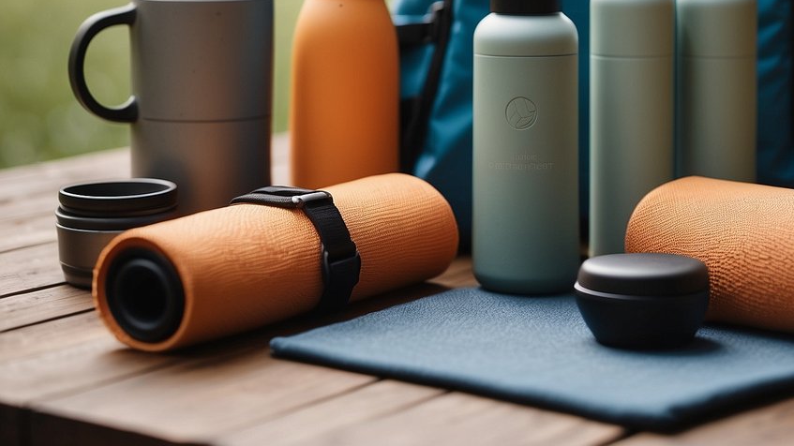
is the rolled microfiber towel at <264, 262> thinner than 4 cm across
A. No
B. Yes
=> A
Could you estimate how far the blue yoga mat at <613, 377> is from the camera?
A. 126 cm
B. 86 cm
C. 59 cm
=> A
